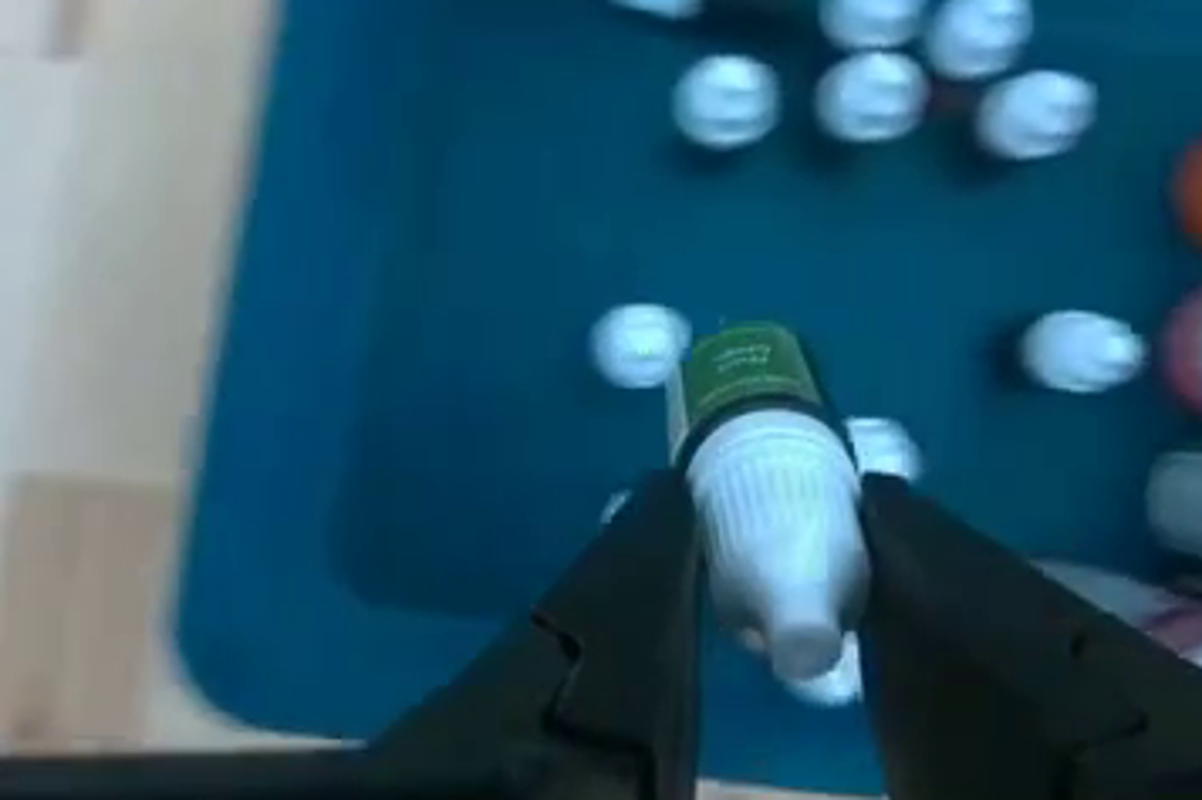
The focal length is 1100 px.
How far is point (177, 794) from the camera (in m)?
0.04
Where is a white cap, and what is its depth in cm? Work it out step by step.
Position in the image: (1038, 106)
Opposite edges: (977, 116), (1092, 116)
Span in the image = 1092 - 977 = 115 px
Actual span ≈ 2.5 cm
Depth = focal length · actual span / span in the image = 1100 · 2.5 / 115 = 23.9 cm
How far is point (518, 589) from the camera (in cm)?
26.9
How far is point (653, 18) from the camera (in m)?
0.28
